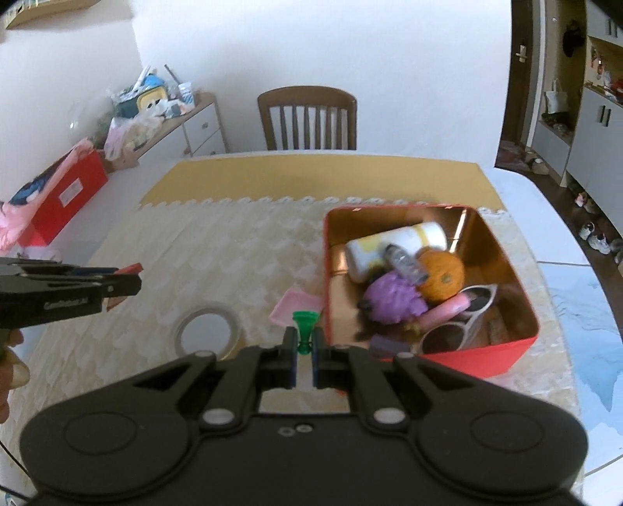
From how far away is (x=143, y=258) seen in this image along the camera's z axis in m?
0.39

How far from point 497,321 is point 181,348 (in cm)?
31.7

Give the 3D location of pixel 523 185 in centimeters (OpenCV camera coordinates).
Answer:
(42.7, -15.6, 43.3)

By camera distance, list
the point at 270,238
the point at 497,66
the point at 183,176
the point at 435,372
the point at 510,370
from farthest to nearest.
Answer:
the point at 497,66, the point at 183,176, the point at 270,238, the point at 510,370, the point at 435,372

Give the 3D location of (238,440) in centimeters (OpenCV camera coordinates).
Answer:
(-1.3, 3.5, 4.9)

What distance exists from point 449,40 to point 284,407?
126.8 centimetres

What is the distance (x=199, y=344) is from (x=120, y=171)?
2.301 feet

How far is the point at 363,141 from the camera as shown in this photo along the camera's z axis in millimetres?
1166

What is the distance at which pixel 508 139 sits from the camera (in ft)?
7.38

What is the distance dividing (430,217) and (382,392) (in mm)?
290

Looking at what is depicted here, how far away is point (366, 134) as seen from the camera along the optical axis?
1141 millimetres

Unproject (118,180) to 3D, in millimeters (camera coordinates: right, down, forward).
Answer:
(-502, -229, 641)

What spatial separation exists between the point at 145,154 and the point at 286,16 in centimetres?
75.0

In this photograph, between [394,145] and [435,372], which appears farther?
[394,145]

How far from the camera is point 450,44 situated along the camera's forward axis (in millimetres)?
773

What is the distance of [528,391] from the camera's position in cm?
19.5

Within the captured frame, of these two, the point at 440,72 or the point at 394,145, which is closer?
the point at 440,72

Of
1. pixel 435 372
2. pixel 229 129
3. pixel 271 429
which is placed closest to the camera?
pixel 271 429

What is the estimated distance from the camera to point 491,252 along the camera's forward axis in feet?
0.87

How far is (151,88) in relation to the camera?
0.85m

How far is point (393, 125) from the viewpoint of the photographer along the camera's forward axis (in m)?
1.09

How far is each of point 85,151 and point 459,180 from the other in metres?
0.87

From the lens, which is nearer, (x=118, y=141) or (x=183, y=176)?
(x=183, y=176)
